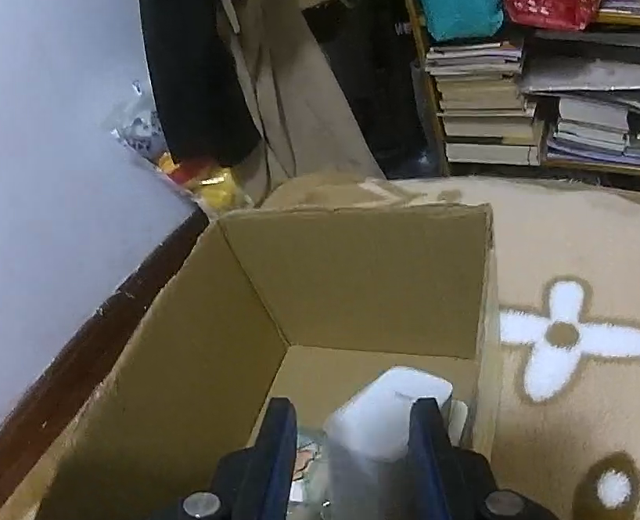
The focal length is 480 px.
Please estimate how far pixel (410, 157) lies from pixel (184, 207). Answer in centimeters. 59 centimeters
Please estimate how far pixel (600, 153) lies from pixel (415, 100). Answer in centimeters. 41 centimeters
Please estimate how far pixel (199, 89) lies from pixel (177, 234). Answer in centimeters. 46 centimeters
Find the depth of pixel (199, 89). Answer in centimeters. 88 centimeters
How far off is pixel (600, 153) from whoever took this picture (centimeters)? 85 centimeters
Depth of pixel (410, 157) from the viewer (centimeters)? 111 centimeters
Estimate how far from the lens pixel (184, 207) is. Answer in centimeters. 123 centimeters
